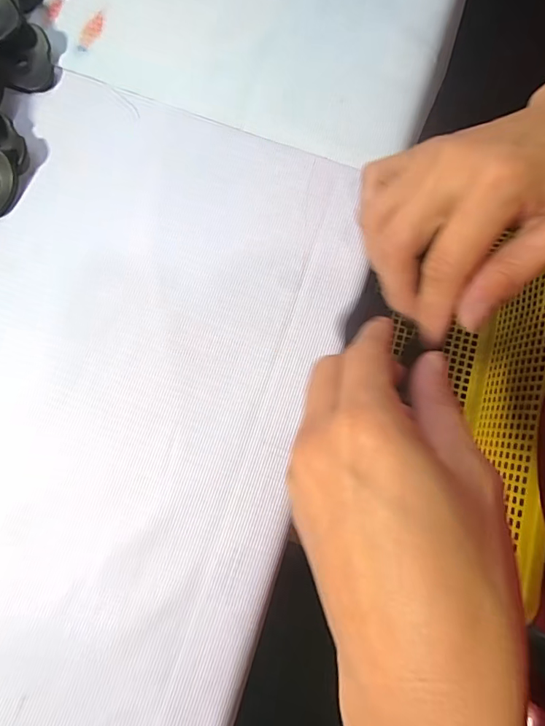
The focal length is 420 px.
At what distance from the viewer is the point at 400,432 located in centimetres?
13.7

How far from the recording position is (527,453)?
0.341m

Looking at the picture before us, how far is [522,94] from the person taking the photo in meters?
0.652

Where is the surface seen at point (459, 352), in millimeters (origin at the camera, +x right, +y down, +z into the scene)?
(90, -8, 212)

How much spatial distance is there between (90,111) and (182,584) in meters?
0.245

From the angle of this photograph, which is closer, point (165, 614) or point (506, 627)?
point (506, 627)

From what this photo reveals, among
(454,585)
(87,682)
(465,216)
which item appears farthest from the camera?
(87,682)

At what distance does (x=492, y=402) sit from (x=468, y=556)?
1.014 ft

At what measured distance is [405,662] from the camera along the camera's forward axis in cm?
12.3

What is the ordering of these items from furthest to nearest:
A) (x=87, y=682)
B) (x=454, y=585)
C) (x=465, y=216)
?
(x=87, y=682) → (x=465, y=216) → (x=454, y=585)

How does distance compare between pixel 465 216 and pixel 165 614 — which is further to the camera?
pixel 165 614

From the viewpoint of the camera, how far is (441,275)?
181mm

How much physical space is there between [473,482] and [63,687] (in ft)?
0.635

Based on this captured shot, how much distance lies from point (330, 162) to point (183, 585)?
0.220 meters

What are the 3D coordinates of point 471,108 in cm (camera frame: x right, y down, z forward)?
(33.9, -43.6, 67.8)

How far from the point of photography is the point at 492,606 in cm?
12.6

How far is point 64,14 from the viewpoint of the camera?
212 millimetres

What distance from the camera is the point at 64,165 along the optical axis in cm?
21.1

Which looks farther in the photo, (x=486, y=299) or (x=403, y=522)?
(x=486, y=299)

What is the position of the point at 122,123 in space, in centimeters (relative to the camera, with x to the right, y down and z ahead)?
(-8.4, -13.5, 21.4)

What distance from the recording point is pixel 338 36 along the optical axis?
0.737 feet

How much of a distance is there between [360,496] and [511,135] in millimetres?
152

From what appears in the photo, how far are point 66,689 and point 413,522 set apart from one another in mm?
177
